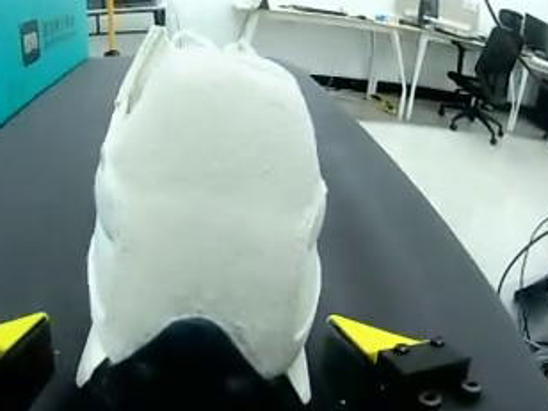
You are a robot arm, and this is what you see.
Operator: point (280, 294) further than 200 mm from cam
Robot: No
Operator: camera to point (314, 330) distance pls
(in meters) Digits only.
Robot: 0.169
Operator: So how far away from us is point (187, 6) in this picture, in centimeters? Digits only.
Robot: 272.2
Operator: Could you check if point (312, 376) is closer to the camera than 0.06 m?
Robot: No
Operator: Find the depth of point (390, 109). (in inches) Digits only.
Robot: 120.2
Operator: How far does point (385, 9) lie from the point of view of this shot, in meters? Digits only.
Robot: 3.062
